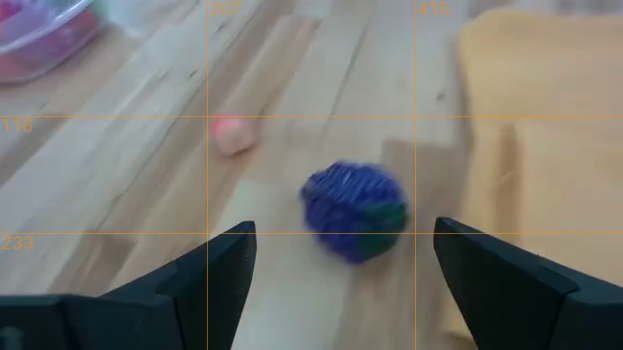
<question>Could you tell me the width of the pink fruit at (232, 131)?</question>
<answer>28 millimetres</answer>
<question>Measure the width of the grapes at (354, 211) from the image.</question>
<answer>53 millimetres</answer>
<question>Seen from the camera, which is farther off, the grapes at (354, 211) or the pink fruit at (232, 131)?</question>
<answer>the pink fruit</answer>
